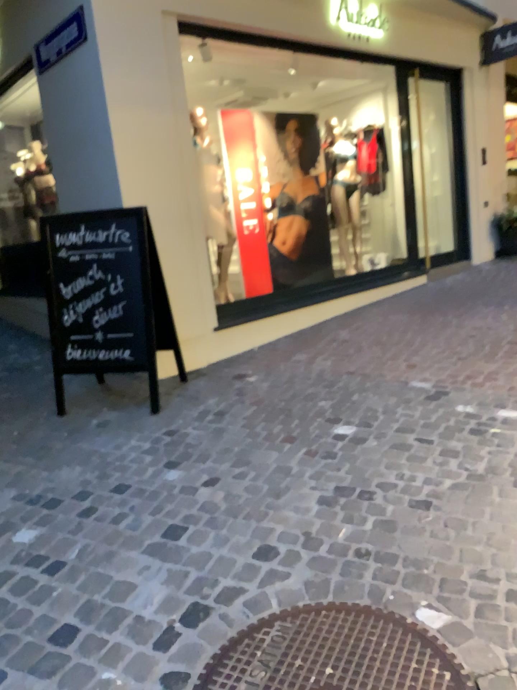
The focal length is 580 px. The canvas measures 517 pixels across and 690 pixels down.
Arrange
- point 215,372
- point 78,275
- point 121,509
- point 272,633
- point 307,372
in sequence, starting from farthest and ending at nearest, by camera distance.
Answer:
point 215,372 → point 307,372 → point 78,275 → point 121,509 → point 272,633

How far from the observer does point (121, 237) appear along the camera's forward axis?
137 inches

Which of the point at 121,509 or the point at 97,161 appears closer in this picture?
the point at 121,509

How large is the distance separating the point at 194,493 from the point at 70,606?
72cm

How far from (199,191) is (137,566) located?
9.92 ft

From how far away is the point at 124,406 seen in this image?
365cm

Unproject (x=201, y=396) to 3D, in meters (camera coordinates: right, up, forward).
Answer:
(-0.36, -0.38, 3.72)

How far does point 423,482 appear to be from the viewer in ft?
7.84

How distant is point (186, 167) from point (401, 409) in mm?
2335

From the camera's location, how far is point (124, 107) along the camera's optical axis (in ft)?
12.8

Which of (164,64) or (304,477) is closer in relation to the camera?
(304,477)

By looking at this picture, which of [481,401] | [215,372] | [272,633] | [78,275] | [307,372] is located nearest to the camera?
[272,633]

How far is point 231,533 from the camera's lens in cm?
219

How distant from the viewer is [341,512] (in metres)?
2.25

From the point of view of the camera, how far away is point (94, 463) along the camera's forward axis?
2.88m

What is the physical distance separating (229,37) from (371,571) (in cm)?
399

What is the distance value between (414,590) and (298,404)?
1.66 m

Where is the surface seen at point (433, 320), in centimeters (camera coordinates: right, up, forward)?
(146, 14, 479)

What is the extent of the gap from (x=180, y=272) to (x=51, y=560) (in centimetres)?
249

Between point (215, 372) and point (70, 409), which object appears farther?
point (215, 372)

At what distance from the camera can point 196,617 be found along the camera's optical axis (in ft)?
5.90

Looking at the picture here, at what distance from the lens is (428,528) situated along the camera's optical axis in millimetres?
2082

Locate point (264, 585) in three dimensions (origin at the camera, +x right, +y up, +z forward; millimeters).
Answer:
(22, -816, 1904)
